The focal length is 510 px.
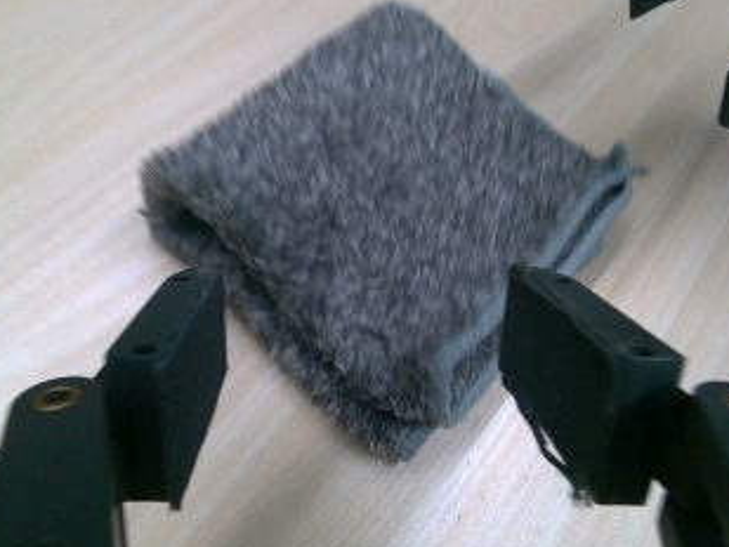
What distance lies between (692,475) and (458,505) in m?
0.099

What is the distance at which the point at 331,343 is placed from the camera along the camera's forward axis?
152 mm

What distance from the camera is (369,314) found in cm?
15.6

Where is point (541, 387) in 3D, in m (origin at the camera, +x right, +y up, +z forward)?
(0.030, -0.020, 0.090)

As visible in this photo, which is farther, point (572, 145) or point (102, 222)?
point (572, 145)

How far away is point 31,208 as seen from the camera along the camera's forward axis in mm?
169

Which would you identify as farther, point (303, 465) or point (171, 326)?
point (303, 465)

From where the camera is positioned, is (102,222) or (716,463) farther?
(102,222)

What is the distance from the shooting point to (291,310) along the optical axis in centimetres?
15.4

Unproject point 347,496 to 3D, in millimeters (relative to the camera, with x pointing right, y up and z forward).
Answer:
(-5, -65, 148)

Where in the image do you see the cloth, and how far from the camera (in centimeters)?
[388, 215], 17.3 centimeters

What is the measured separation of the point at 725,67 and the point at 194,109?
0.294 meters

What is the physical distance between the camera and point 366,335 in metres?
0.154

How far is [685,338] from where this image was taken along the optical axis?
0.667ft

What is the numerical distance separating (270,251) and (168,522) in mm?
81

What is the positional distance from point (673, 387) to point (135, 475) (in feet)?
0.248

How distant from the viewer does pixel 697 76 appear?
0.969 feet

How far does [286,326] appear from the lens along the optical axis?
159 millimetres
